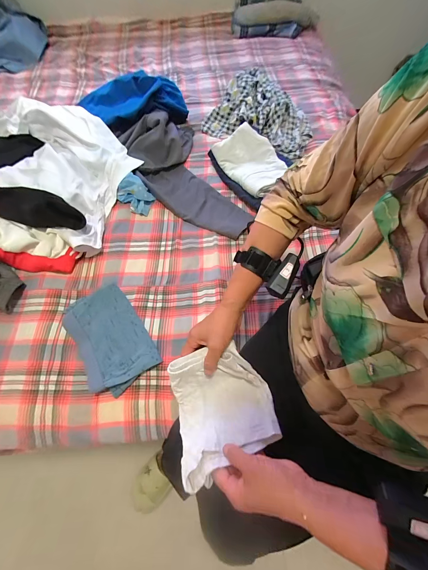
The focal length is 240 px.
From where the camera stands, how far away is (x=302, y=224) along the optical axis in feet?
1.282

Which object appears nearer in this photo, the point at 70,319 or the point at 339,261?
the point at 339,261

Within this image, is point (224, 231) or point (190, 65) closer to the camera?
point (224, 231)

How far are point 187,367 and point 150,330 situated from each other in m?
0.181

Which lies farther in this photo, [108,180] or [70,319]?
[108,180]

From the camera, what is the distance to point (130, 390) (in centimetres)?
49.3

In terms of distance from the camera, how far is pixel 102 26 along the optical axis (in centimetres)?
117.4

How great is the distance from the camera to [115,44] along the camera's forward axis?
3.953 feet

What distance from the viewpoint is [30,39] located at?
110.7 centimetres

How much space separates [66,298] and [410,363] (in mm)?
643

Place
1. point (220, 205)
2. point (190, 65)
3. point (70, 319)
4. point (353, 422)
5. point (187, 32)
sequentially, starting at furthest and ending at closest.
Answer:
point (187, 32) → point (190, 65) → point (220, 205) → point (70, 319) → point (353, 422)

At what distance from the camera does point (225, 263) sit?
60.4cm

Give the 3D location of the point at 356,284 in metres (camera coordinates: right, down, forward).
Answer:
(0.147, 0.000, 0.245)

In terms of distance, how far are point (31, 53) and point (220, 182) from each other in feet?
4.067

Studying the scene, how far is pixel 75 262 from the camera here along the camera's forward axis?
608 mm

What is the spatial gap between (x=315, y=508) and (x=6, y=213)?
0.844 m

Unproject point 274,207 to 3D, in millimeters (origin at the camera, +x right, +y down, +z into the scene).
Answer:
(91, -117, 358)

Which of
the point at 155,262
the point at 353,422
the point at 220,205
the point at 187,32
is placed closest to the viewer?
the point at 353,422

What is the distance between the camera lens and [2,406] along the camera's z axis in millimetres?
481

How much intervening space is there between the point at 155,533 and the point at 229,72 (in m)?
1.749

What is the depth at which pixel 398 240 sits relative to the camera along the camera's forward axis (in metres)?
0.208

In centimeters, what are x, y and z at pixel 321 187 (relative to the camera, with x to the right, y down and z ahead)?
(13.7, -12.5, 30.4)
